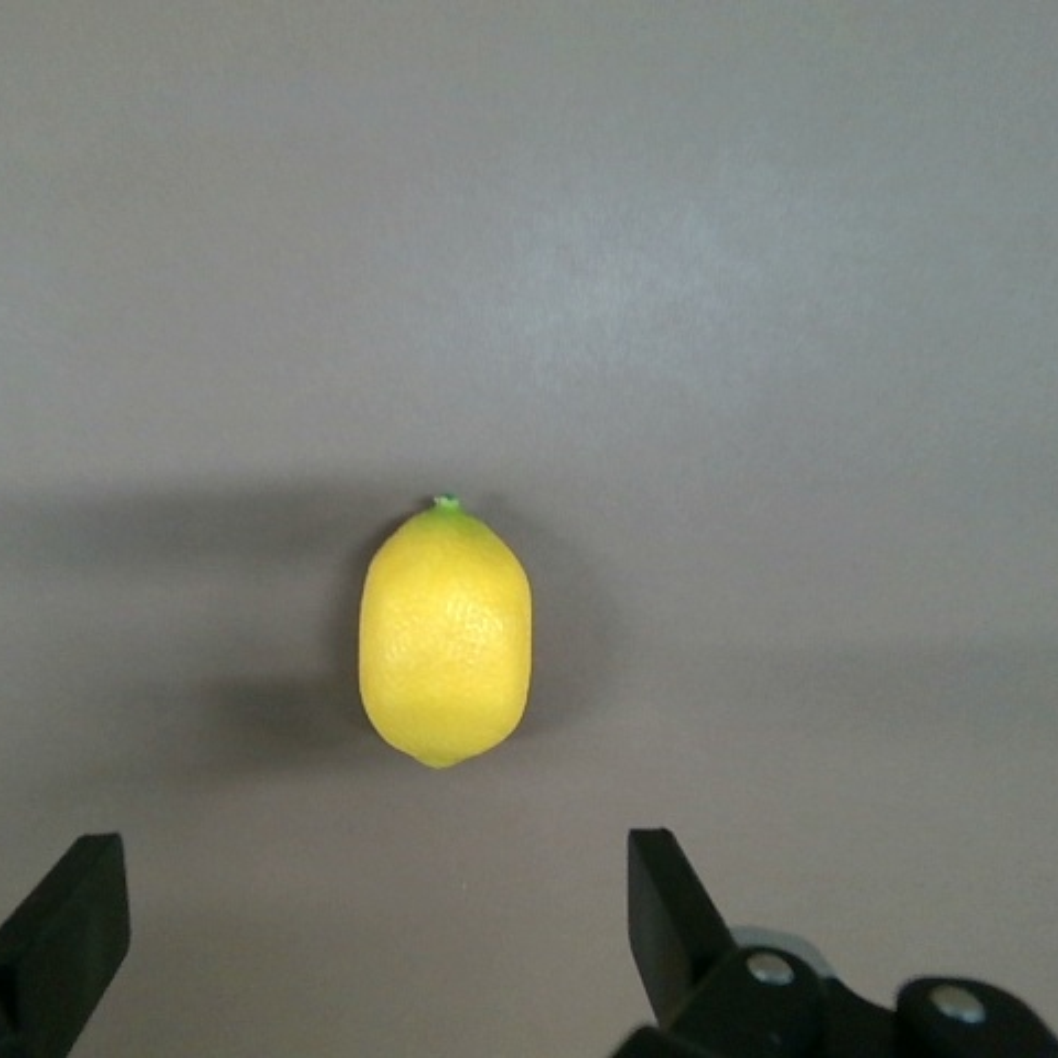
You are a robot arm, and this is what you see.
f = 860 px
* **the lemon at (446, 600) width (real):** 55 millimetres
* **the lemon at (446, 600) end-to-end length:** 92 millimetres
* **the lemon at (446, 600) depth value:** 267 millimetres
